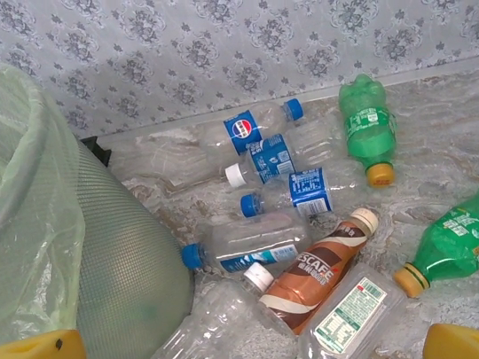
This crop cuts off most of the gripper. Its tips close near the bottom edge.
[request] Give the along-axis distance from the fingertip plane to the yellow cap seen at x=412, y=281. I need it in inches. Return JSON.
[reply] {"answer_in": 8.2}
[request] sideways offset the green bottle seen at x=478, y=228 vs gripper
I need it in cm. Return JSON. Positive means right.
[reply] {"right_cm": 21.5}
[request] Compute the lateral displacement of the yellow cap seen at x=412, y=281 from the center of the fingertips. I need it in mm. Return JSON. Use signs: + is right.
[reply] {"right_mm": 159}
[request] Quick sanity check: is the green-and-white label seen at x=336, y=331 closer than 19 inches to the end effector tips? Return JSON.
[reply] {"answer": true}
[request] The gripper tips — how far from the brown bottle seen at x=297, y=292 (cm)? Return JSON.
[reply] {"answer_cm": 26.4}
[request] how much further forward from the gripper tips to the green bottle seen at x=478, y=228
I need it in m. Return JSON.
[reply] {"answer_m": 0.217}
